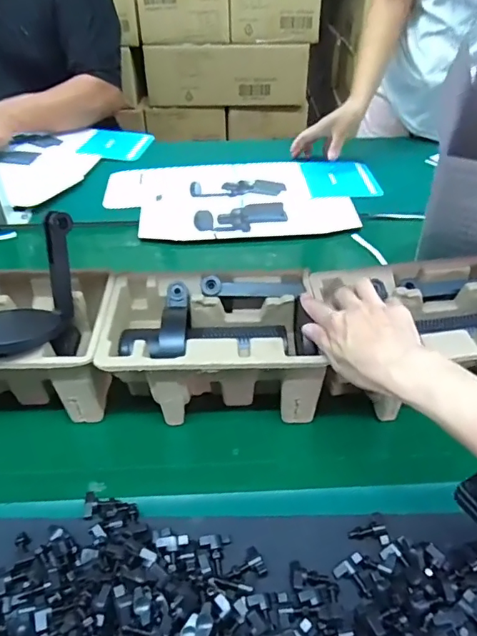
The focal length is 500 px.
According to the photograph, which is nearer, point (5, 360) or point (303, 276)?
point (5, 360)

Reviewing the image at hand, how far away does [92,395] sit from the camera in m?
0.505

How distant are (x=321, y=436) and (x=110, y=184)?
23.88 inches

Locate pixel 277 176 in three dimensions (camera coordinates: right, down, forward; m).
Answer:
(0.073, -0.265, 0.939)

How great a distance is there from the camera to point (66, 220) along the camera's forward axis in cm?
49.4

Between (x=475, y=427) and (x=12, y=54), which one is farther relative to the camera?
(x=12, y=54)

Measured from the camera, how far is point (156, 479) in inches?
20.44

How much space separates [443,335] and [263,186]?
0.521 meters

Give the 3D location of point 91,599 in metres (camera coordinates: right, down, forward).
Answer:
(-0.104, 0.200, 0.356)

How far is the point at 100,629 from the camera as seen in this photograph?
1.137ft

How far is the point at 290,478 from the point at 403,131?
0.855 meters

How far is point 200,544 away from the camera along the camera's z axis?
1.362 ft

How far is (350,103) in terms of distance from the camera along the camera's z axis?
93.7cm

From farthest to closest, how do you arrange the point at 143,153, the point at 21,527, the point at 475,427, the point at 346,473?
1. the point at 143,153
2. the point at 346,473
3. the point at 21,527
4. the point at 475,427

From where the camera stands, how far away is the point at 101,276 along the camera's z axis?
1.859 ft

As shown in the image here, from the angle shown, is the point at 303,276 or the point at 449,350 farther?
the point at 303,276

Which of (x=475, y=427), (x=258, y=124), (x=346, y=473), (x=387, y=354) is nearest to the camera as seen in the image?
(x=475, y=427)

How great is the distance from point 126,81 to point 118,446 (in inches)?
47.32

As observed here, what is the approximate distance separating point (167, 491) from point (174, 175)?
0.631 meters

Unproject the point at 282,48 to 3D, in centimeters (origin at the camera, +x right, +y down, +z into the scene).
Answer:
(12.2, -75.2, 139.7)

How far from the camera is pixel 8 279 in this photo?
556 millimetres

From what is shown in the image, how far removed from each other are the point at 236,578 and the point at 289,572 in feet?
0.145

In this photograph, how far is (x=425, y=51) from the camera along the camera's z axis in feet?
3.218
